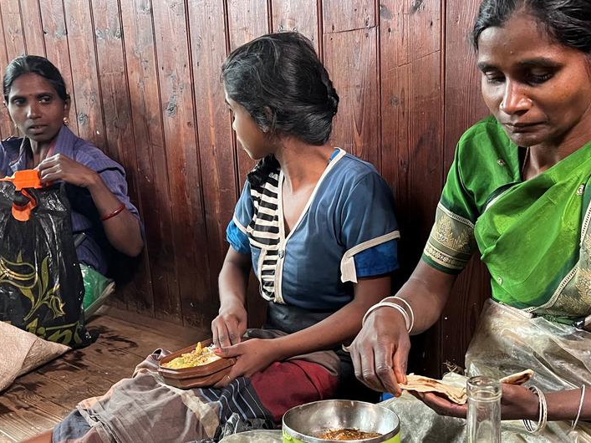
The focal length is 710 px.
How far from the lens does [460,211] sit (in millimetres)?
1480

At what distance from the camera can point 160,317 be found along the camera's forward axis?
2.90 metres

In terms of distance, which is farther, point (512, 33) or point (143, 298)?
point (143, 298)

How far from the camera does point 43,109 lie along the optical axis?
276cm

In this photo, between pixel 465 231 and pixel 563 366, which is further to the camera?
pixel 465 231

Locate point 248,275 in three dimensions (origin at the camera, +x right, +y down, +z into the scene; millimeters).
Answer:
(-147, 169, 2229)

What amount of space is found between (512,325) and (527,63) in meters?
0.48

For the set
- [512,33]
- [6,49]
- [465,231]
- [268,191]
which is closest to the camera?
[512,33]

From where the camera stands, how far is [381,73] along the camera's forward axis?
75.5 inches

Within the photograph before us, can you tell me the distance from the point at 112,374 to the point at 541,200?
1.61 metres

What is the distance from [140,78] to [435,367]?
151cm

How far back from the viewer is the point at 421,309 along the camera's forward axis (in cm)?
148

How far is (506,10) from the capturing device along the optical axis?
1152 millimetres

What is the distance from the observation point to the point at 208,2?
7.64 ft

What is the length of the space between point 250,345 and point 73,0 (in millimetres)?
1803

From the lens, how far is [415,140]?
6.21ft

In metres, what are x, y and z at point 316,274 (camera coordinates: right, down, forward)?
(0.05, 0.13, 1.80)

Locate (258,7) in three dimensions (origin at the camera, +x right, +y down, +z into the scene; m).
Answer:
(-0.11, -0.66, 2.18)

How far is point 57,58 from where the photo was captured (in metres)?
3.00

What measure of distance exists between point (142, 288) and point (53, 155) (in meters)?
0.66

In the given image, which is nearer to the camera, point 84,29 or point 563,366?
point 563,366

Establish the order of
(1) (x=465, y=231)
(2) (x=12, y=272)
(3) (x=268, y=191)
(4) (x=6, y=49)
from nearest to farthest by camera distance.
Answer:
(1) (x=465, y=231) → (3) (x=268, y=191) → (2) (x=12, y=272) → (4) (x=6, y=49)

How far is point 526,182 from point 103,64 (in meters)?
2.00
